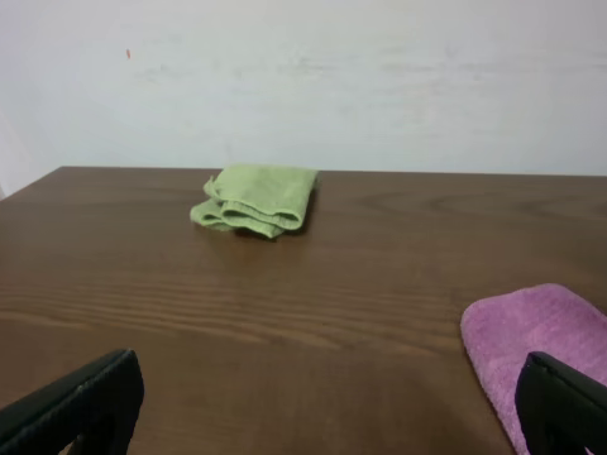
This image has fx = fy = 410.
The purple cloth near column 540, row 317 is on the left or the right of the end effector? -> right
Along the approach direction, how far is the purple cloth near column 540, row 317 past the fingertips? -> 19 cm
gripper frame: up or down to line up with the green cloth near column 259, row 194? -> down
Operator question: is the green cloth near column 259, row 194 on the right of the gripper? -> no
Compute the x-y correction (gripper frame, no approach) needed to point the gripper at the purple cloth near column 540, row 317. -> 17 cm right, then 14 cm down
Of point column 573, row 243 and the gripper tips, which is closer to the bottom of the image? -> the gripper tips
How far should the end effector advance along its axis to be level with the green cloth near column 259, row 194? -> 38 cm
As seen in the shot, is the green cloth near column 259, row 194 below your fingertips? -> no
